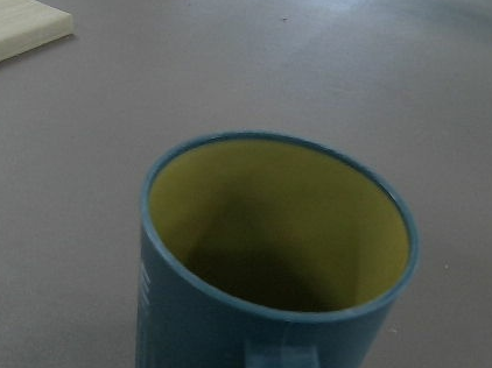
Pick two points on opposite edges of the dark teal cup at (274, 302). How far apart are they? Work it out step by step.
True size ≈ 6.9 cm
Opposite edges: (139, 298), (390, 306)
Size in pixels = √((390 - 139)² + (306 - 298)²) = 251 px
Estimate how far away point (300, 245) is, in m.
0.20
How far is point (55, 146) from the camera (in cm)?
33.1
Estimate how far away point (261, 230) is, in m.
0.20
